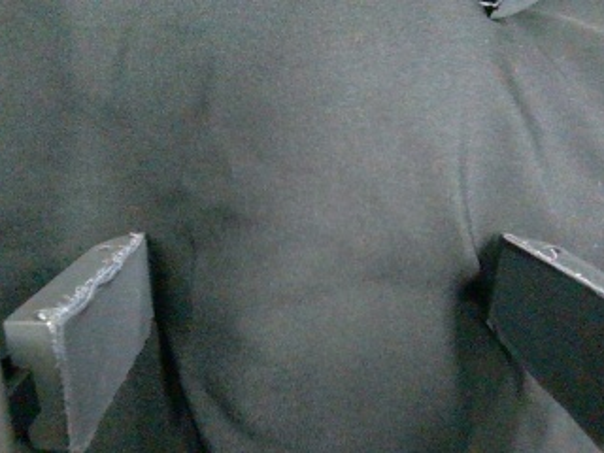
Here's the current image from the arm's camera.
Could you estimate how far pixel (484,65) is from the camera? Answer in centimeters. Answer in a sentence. The distance between the camera and pixel (484,65) comes out to 12.7 centimetres.
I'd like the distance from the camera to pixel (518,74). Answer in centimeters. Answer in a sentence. From where the picture was taken, pixel (518,74) is about 13.2 centimetres away.
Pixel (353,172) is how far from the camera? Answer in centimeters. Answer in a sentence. The estimated depth of pixel (353,172) from the camera is 10.4 centimetres.
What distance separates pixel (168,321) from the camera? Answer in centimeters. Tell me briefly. The distance from the camera to pixel (168,321) is 9.4 centimetres.
